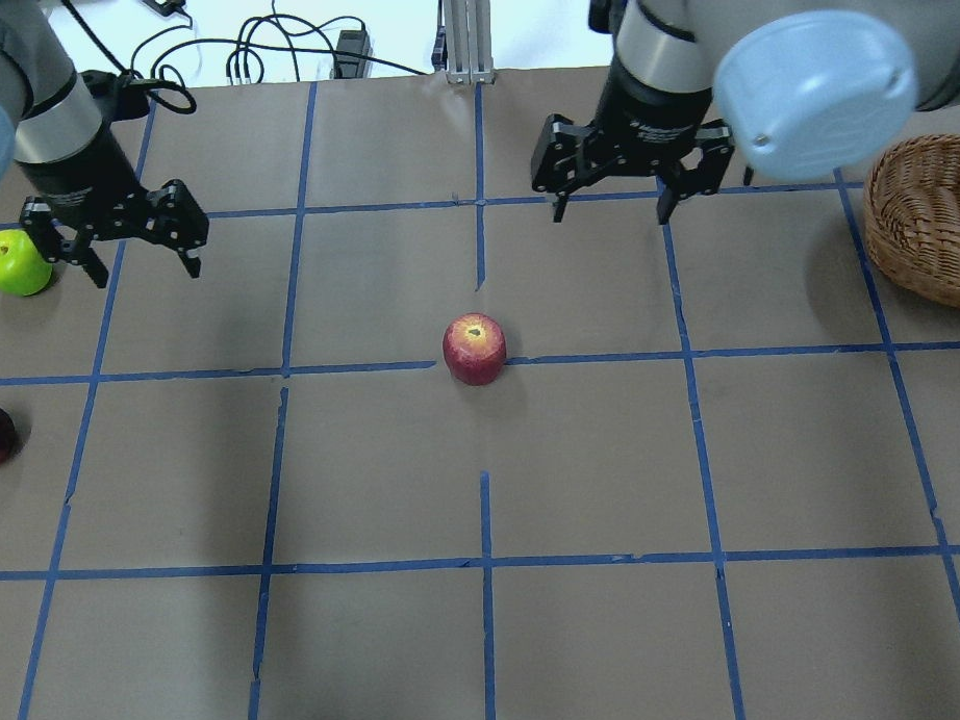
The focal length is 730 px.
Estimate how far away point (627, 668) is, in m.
0.737
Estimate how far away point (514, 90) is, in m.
1.056
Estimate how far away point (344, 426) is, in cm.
86.2
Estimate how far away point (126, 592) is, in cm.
79.3
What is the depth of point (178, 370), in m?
0.903
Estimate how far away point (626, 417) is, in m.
0.843
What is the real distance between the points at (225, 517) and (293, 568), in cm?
10.2
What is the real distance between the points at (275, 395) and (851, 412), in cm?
67.4
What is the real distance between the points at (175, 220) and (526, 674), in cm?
55.4
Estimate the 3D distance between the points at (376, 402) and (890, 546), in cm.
58.6
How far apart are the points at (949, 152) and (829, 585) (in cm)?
56.7
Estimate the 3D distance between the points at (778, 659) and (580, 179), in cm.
52.1
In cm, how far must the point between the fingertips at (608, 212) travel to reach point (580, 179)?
7.7
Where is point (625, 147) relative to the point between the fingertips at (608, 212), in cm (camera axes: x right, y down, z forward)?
-1.3, -1.8, -12.5
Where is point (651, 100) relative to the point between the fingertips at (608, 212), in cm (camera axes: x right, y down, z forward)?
-0.3, -3.9, -15.7
